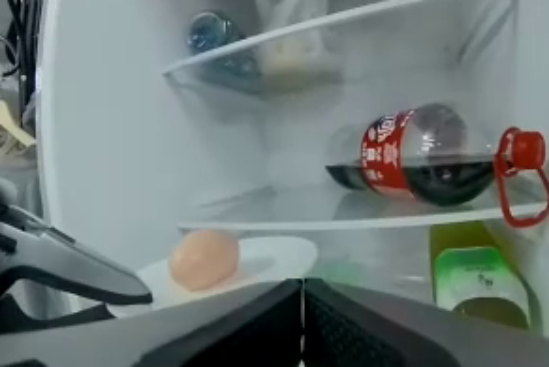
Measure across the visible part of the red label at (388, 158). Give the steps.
Real size ≈ 8.5 cm
Opposite edges: (388, 117), (388, 194)
Size in the image = 194 - 117 = 77 px
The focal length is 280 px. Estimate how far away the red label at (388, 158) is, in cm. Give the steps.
Depth = focal length * real size / size in the image = 280 * 8.5 / 77 = 30.9 cm
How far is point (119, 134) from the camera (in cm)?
27.9
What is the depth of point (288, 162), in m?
0.589
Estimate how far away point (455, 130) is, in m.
0.254
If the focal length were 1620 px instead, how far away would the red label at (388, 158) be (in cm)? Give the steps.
Depth = focal length * real size / size in the image = 1620 * 8.5 / 77 = 178.8 cm
